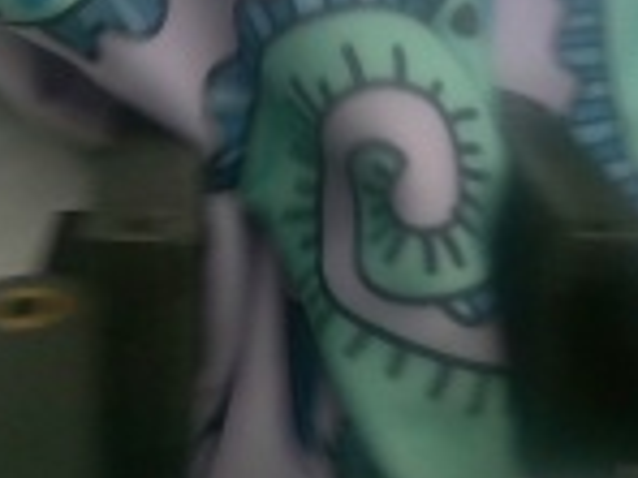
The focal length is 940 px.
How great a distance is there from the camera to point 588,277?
0.245 ft

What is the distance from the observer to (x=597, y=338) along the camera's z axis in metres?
0.076

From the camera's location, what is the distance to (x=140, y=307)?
0.238ft

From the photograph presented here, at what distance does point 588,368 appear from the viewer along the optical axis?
0.076 meters
